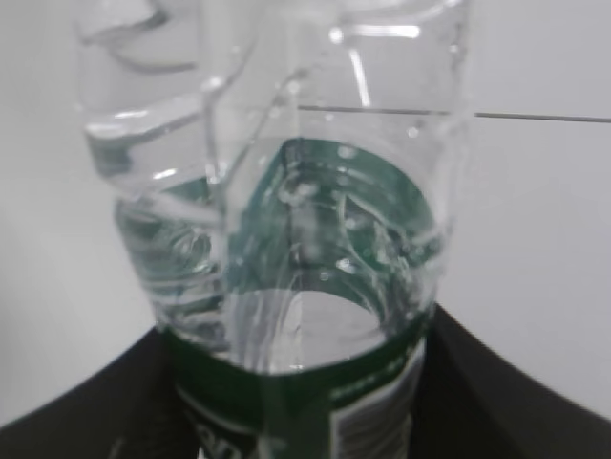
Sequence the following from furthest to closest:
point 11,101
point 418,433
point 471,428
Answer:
1. point 11,101
2. point 418,433
3. point 471,428

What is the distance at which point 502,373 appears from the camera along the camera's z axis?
7.7cm

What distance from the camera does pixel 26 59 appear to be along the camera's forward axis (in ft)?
0.768

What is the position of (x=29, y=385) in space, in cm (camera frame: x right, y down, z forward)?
(-14.0, 8.7, 23.7)

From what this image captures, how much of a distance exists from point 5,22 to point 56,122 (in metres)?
0.056

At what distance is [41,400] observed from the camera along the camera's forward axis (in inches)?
9.77

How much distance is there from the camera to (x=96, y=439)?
0.060m

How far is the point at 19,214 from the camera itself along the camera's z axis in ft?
0.760

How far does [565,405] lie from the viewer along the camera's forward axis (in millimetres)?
68

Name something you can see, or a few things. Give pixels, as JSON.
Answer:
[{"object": "bottle", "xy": [285, 288]}]

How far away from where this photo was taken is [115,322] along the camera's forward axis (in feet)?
1.079

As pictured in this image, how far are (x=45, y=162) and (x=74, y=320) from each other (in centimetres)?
9.5

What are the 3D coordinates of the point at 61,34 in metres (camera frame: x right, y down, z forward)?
(-0.136, -0.098, 0.261)

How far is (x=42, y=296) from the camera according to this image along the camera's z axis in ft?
0.814

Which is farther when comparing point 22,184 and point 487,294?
point 487,294

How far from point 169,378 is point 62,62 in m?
0.241

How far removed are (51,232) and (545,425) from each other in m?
0.258

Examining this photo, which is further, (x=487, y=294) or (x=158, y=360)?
(x=487, y=294)
